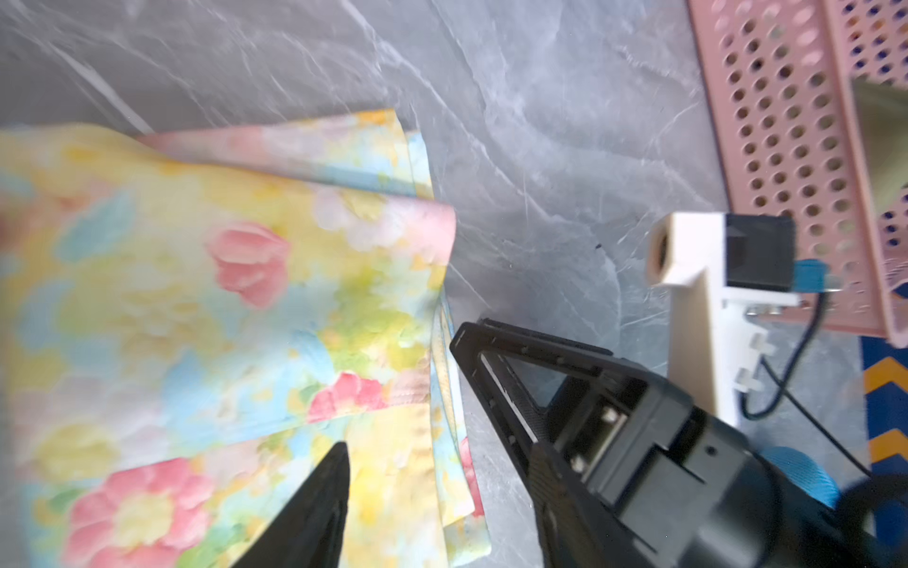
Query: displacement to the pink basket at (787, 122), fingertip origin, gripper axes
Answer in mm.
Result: Right 276 millimeters; up 78 millimeters; forward 218 millimeters.
